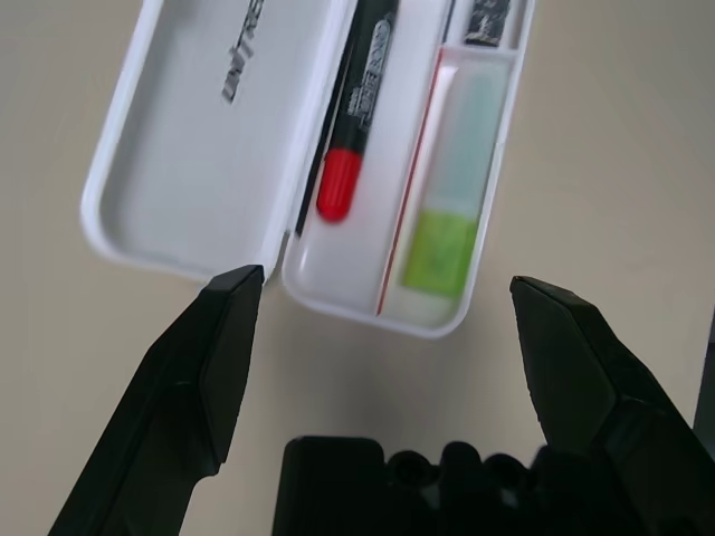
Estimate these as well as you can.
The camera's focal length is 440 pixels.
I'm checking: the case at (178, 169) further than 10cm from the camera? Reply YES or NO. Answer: YES
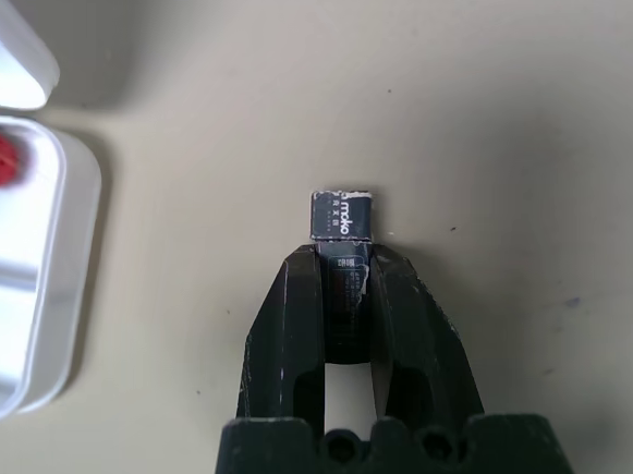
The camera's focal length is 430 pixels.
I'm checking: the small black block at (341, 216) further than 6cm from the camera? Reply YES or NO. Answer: YES
